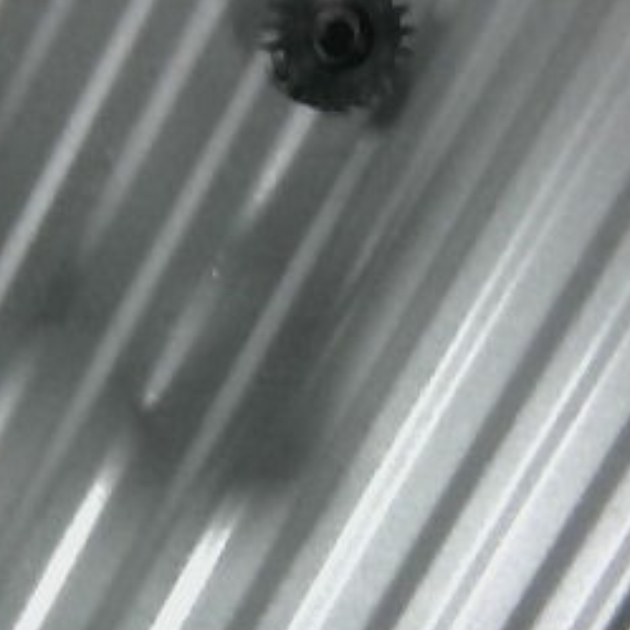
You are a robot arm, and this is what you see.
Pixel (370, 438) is 0 millimetres above the tabletop.
